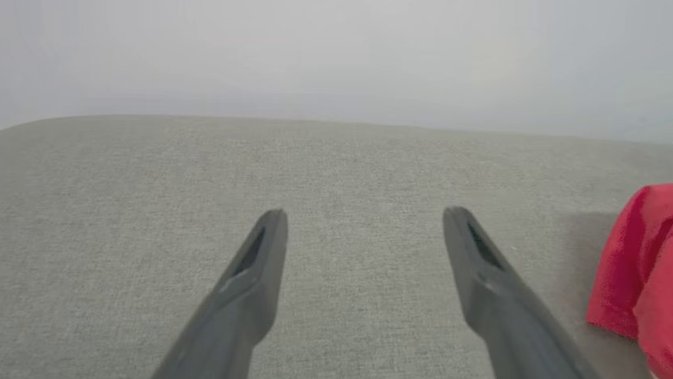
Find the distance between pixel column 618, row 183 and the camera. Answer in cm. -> 35.9
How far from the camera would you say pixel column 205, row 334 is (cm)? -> 7.4
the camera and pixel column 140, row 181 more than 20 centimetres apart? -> yes
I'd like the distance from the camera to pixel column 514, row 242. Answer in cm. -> 28.9
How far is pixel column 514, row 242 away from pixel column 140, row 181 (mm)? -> 299
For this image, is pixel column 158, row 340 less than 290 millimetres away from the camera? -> yes
